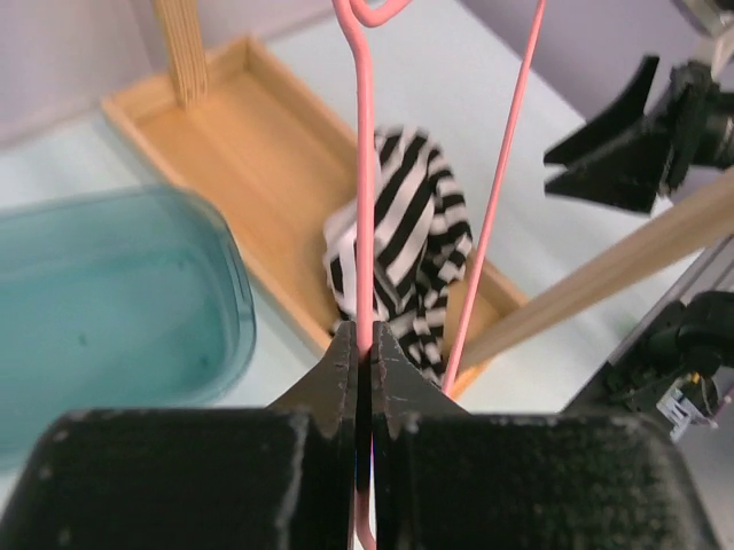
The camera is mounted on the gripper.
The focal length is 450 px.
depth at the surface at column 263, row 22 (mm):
718
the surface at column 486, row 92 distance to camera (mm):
764
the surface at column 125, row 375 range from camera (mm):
491
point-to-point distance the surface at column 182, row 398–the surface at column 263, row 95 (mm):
448
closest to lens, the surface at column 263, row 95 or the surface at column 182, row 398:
surface at column 182, row 398
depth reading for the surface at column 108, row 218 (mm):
498
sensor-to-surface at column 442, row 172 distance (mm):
558
